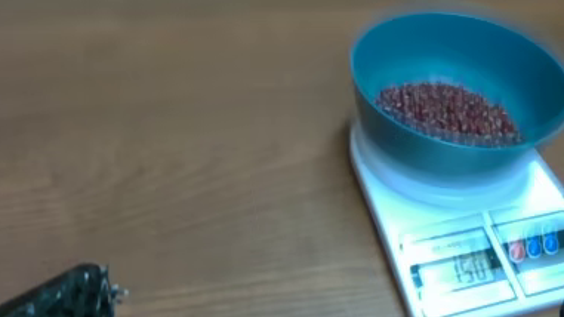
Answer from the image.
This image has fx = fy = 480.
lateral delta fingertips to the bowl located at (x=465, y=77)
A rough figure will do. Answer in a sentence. The side offset from the fingertips to the bowl located at (x=465, y=77) works out to 11 cm to the right.
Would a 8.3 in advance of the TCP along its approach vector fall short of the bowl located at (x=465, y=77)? Yes.
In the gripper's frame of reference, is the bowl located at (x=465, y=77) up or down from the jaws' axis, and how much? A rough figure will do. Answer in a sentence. For the arm to point straight at the bowl located at (x=465, y=77), its up/down shift in the end effector's frame is 9 cm down.
